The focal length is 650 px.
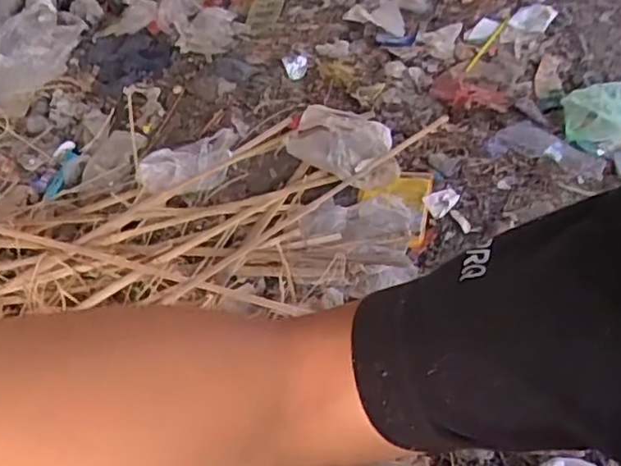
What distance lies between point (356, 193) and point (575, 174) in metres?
0.383

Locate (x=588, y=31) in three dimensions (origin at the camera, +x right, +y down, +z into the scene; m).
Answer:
(0.597, -0.432, 1.400)

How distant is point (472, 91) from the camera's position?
50.94 inches

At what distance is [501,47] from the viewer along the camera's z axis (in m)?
1.367

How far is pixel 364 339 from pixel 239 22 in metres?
1.478

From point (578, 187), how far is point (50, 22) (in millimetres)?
1261

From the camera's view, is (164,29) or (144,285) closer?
(144,285)

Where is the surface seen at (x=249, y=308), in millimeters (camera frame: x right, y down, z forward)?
(-97, 122, 1048)

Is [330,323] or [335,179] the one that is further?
[335,179]

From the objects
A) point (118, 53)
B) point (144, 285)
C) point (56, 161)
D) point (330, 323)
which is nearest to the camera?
point (330, 323)

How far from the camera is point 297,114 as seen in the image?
4.347 ft

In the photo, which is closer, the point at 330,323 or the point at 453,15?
the point at 330,323

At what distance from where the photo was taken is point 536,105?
1260mm

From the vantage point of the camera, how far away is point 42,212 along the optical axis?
128.2cm

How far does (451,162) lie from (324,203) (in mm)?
251

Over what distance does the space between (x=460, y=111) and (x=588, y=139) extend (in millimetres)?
240

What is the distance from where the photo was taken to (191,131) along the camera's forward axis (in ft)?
4.445

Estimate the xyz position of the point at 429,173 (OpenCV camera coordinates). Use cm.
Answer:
(21.6, -10.8, 118.7)

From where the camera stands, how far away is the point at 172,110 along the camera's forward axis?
140.7cm

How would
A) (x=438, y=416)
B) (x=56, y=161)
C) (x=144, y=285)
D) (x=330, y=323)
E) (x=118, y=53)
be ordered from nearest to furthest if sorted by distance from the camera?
1. (x=438, y=416)
2. (x=330, y=323)
3. (x=144, y=285)
4. (x=56, y=161)
5. (x=118, y=53)

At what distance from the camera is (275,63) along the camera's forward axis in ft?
4.738

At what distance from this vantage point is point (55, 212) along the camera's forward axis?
1253mm

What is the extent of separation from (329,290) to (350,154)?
26.6 cm
